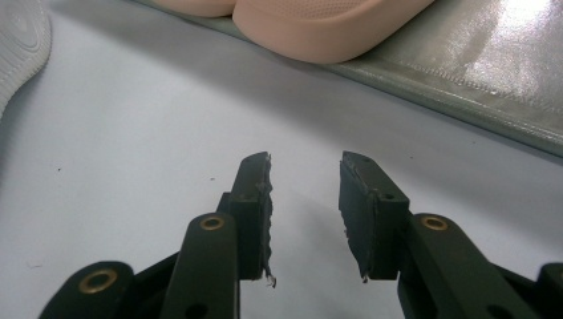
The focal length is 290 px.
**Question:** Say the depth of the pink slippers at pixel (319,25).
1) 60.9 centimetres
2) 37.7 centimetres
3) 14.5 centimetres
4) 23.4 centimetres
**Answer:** 3) 14.5 centimetres

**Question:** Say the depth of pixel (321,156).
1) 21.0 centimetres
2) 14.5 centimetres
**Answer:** 2) 14.5 centimetres

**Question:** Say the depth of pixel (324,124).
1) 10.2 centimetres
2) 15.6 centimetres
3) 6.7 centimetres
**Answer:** 2) 15.6 centimetres

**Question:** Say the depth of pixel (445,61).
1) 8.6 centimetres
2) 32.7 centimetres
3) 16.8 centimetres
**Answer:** 3) 16.8 centimetres

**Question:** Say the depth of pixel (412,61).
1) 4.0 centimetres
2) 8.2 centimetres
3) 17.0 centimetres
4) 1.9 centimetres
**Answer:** 3) 17.0 centimetres

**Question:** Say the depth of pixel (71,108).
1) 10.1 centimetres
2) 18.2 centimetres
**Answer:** 2) 18.2 centimetres

